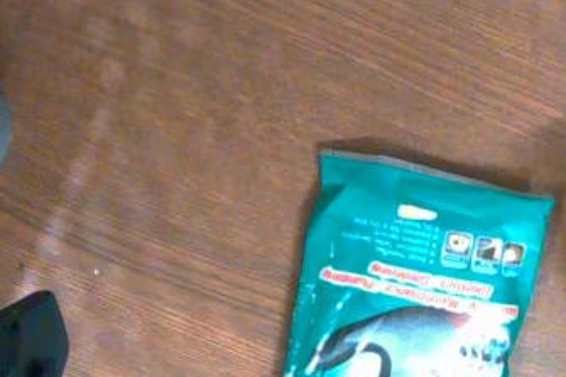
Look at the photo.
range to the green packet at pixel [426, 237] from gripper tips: 22 cm
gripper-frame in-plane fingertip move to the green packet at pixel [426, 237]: 5 cm right, 12 cm down
